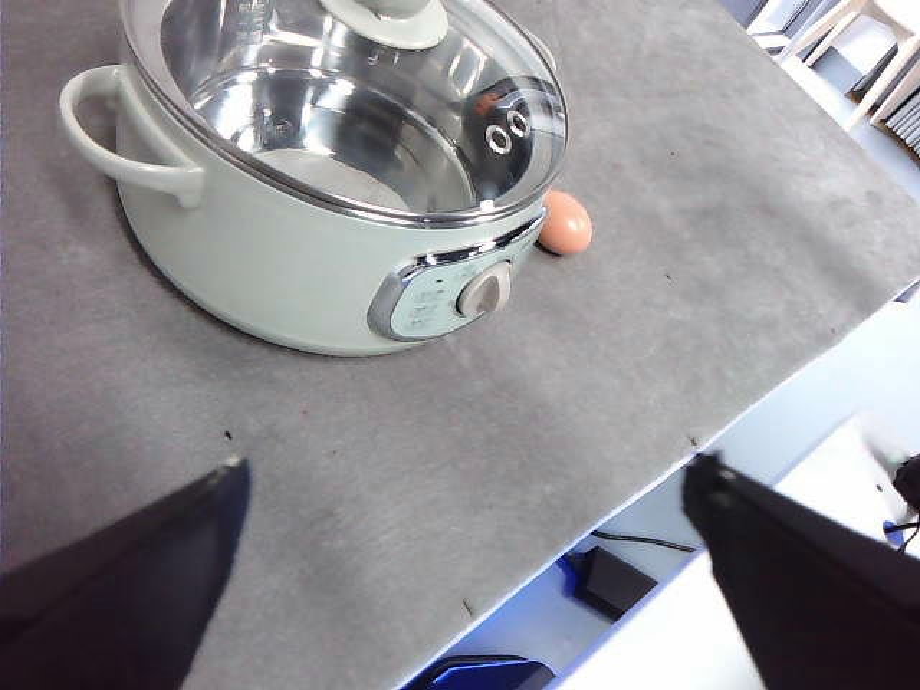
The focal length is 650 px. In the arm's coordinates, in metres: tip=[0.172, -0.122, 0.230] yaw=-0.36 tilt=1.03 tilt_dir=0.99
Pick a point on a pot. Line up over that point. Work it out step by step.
Pot: at (275, 245)
Going straight down, the gripper lands at: (302, 676)
Gap right in the picture ≈ -0.053 m
Gap up in the picture ≈ 0.160 m
Picture right, in the arm's axes = (cos(yaw), sin(yaw)) = (cos(-0.36), sin(-0.36)) = (0.936, -0.352)
Picture up, in the arm's axes = (-sin(yaw), cos(yaw)) = (0.352, 0.936)
Move = gap right × picture right + gap up × picture up = -0.053 × (0.936, -0.352) + 0.160 × (0.352, 0.936) = (0.007, 0.168) m
New position = tip + move = (0.172, -0.122) + (0.007, 0.168) = (0.179, 0.046) m
Distance to move = √(0.007² + 0.168²) = 0.168 m
Lined up to begin with (within 0.02 m)? 0.168 ≥ 0.02, so no
